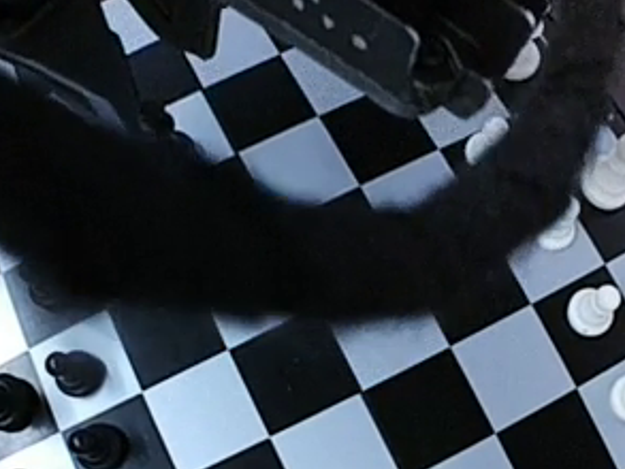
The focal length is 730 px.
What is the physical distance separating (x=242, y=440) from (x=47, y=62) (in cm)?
13.5

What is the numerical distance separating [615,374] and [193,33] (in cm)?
17.0

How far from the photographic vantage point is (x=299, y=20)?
0.342 feet

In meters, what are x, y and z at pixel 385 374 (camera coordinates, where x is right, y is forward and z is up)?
(0.023, 0.227, -0.044)

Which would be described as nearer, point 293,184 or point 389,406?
point 389,406

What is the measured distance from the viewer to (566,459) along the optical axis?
215 millimetres

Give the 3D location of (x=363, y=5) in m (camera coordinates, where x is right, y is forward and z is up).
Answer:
(0.007, 0.091, 0.030)

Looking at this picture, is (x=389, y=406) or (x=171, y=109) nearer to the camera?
(x=389, y=406)

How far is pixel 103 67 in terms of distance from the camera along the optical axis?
0.152 m

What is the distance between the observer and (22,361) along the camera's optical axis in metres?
0.233

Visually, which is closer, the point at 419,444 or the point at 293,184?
the point at 419,444

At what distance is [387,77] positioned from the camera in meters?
0.103

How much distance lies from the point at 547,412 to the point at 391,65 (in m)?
0.159

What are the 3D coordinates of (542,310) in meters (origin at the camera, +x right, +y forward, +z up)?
(0.077, 0.232, -0.024)

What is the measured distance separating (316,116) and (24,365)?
0.136 metres

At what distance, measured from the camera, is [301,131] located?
259 mm

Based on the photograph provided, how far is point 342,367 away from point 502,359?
5.2cm

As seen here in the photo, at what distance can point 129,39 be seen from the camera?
0.279m

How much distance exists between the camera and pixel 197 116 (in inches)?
10.38

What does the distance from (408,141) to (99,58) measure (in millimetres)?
134

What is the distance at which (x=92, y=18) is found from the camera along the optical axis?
13.8 cm
